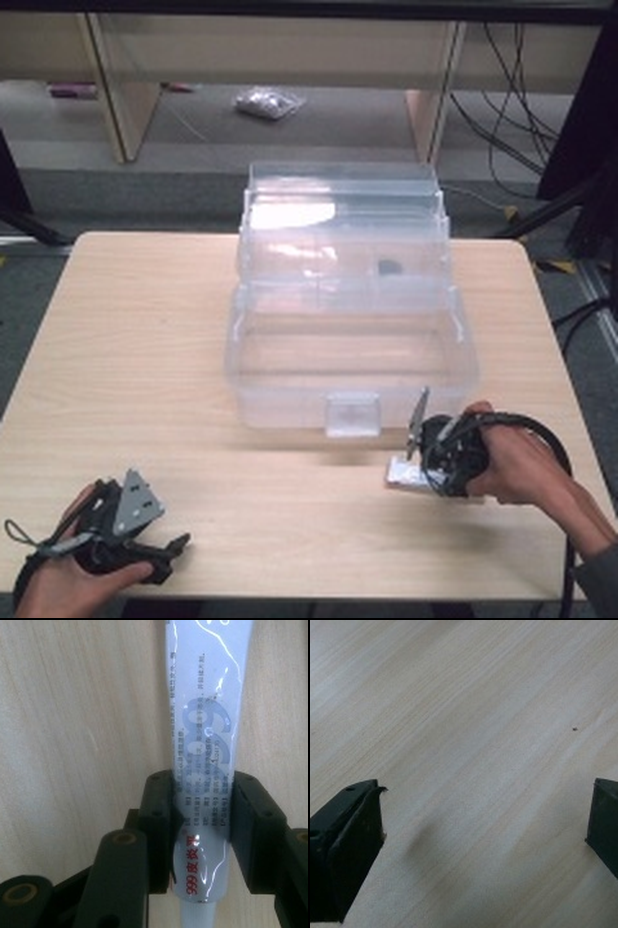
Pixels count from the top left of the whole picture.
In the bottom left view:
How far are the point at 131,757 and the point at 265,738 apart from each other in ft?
0.178

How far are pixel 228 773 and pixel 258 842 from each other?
20 mm

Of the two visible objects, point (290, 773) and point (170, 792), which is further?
point (290, 773)

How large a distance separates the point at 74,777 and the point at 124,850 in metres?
0.060

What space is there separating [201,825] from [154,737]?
4.4cm

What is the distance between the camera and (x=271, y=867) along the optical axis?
0.227 feet

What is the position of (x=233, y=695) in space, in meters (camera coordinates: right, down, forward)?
(0.021, -0.021, 0.074)

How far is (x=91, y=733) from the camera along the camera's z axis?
0.110m

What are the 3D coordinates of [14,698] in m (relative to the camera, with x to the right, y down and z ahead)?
(-0.051, -0.028, 0.106)

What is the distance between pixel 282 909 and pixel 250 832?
1.9 centimetres

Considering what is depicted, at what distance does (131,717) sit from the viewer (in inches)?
4.25

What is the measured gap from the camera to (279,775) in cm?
11.4

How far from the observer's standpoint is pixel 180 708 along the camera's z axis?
0.249 feet

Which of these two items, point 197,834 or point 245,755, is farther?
point 245,755

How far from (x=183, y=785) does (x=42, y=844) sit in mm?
78

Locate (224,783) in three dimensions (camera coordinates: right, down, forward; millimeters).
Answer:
(20, 3, 78)

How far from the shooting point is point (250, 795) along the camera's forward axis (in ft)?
0.248

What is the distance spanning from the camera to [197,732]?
0.249 feet

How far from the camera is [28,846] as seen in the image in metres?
0.126

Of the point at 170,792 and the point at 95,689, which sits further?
the point at 95,689

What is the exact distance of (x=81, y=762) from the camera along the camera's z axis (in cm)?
11.4
